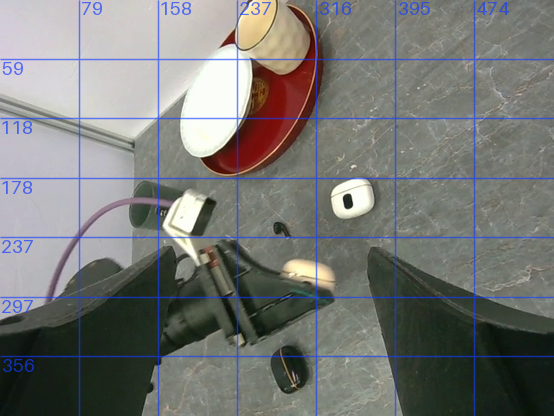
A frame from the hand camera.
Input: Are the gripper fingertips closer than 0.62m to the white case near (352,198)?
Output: Yes
